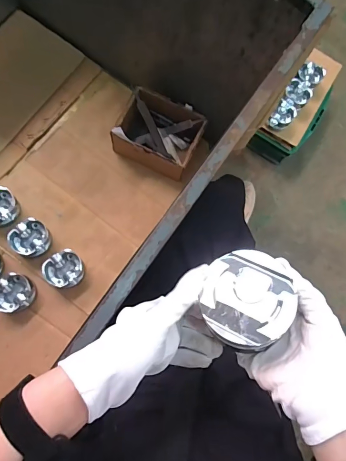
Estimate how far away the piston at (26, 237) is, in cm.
81.0
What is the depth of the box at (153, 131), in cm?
86.0
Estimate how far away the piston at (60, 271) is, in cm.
80.4
